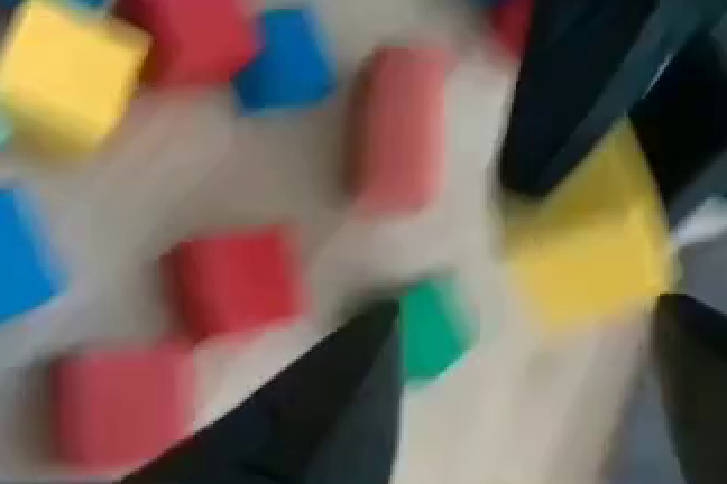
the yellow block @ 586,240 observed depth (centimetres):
15
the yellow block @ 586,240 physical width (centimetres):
3
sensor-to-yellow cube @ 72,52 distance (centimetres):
19
